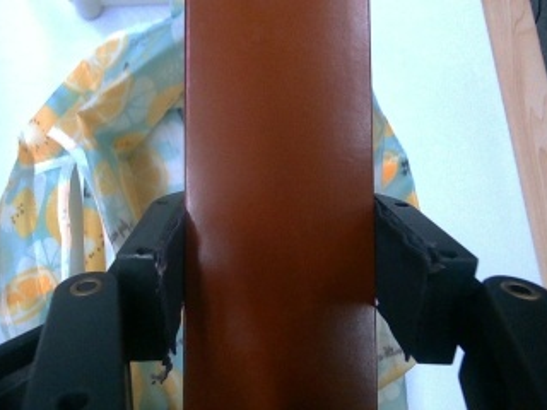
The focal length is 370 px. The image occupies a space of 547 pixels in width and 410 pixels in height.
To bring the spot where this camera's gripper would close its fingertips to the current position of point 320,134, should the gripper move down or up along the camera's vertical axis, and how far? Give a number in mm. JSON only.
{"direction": "up", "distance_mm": 22}

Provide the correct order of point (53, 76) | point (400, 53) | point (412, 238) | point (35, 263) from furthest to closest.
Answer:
1. point (400, 53)
2. point (53, 76)
3. point (35, 263)
4. point (412, 238)

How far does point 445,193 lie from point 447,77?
3.98 inches

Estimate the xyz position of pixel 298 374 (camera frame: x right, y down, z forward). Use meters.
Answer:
(0.005, 0.036, 0.080)

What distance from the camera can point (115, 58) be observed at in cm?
22.5

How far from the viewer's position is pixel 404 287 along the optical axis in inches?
2.98

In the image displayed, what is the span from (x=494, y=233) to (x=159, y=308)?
331 millimetres

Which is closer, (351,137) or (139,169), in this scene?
(351,137)

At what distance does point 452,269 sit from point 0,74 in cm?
28.8

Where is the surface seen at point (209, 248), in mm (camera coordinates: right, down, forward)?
(-14, 9, 80)

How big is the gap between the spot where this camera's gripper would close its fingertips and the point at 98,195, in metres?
0.101

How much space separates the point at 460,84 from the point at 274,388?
13.10 inches

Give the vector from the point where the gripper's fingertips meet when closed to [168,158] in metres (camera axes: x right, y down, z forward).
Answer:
(-0.071, -0.039, 0.138)

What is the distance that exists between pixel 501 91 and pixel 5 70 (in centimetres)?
41.8

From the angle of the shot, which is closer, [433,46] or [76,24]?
[76,24]

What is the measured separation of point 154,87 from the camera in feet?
0.636

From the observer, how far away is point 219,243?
0.262 feet

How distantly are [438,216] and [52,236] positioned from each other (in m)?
0.286

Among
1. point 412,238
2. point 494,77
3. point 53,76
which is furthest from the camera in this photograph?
point 494,77

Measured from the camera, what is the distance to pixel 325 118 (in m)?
0.086

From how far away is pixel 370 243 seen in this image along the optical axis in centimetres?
8.5

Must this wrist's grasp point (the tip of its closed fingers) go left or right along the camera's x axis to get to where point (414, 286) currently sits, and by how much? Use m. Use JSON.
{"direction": "right", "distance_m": 0.028}

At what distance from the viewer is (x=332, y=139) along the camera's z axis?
0.280ft

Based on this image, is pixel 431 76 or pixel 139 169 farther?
pixel 431 76

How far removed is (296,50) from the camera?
0.086m

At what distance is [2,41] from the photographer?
0.772 ft

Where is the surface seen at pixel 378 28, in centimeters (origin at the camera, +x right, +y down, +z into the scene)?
(8.7, -14.8, 31.7)
